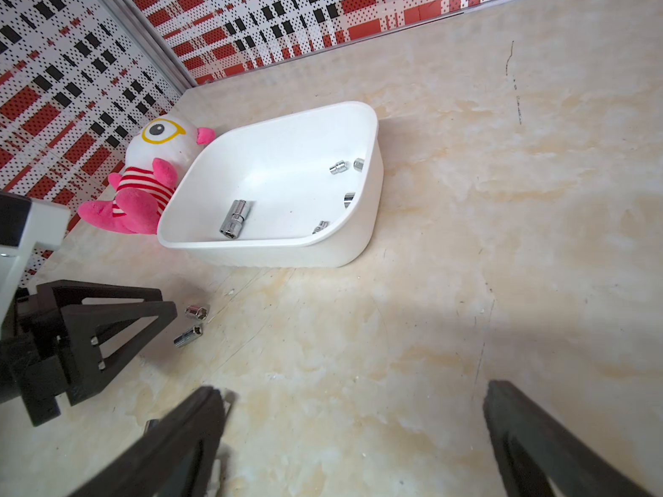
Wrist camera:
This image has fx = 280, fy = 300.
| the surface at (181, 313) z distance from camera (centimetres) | 34.6 |
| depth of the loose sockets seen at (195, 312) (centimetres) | 32.1 |
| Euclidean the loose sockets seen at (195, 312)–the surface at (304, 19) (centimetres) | 58.1 |
